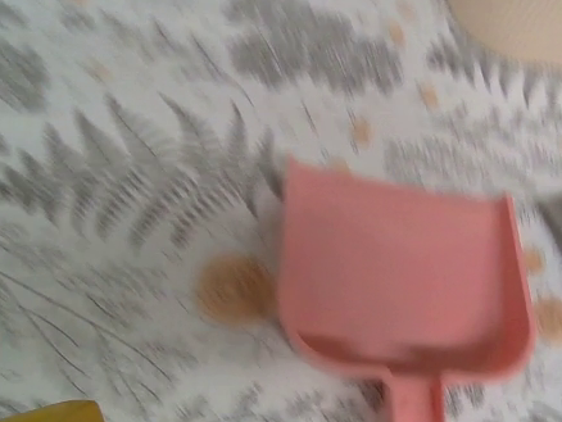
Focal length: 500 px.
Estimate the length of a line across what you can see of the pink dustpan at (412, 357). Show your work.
True size ≈ 11.3 cm
Opposite edges: (300, 350), (523, 365)
Size in the image = √((523 − 300)² + (365 − 350)²) = 224 px
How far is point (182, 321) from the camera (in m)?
0.254
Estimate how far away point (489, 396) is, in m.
0.273
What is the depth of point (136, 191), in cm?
27.6
